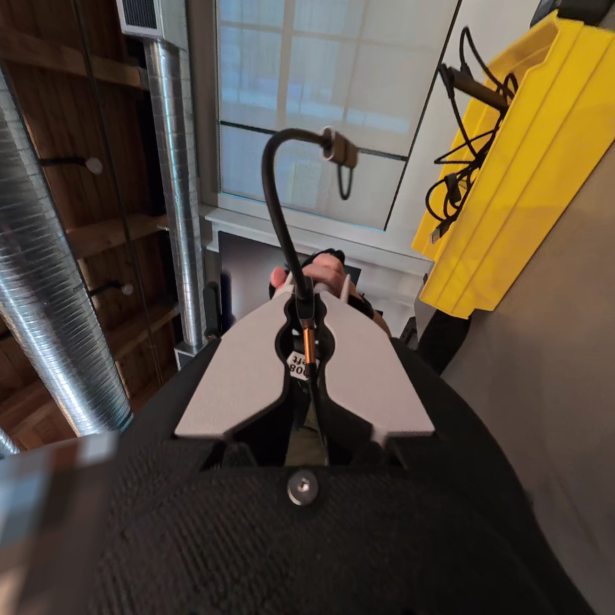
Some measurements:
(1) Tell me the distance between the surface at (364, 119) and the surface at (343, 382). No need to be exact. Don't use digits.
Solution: Three hundred two centimetres.
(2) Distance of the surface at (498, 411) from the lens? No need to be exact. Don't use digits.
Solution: Twenty-nine centimetres.
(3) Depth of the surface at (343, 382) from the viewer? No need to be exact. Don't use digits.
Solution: Eight centimetres.
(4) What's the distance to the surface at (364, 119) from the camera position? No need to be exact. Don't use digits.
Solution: Two hundred forty-four centimetres.
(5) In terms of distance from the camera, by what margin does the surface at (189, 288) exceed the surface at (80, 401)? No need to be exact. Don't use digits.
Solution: Ninety-seven centimetres.
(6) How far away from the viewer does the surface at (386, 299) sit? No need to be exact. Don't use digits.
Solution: Three hundred three centimetres.
